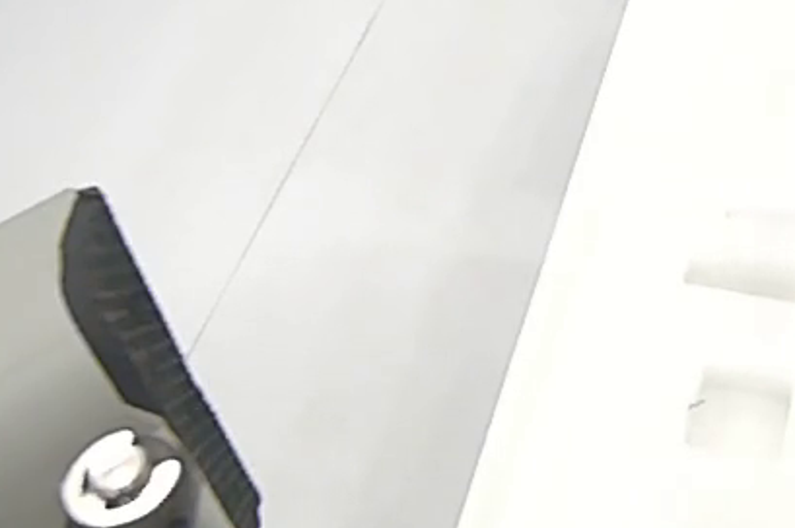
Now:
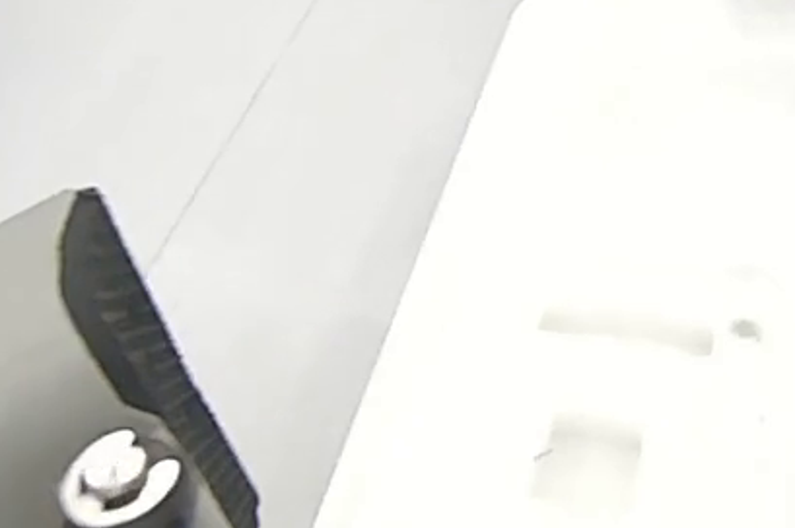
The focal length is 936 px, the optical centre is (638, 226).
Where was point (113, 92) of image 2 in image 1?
[229, 30]
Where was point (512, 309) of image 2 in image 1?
[658, 262]
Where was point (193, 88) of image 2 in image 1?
[304, 26]
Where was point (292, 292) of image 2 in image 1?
[407, 227]
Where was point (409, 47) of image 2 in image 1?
out of view
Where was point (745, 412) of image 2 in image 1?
out of view
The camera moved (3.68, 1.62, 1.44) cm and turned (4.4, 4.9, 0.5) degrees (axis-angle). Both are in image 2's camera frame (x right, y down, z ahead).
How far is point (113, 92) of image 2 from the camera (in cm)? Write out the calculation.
In image 1: (229, 30)
Lens distortion: too large to triangulate
Estimated depth: about 164.6 cm
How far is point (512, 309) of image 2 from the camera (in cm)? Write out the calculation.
In image 1: (658, 262)
Lens distortion: small
Without the rotation = (658, 262) rotated by (-4.4, -4.9, -0.5) degrees = (578, 335)
Parallax in x = 578 - 512 = 66 px
Pixels from centre = 578 - 638 = -60 px
Depth = (focal length * move right - pixels from centre * move ahead) / parallax = (936 * 3.68 - (-60) * 1.44) / 66 = (3444.48 - (-86.4)) / 66 = 3530.88 / 66 = 53.5 cm
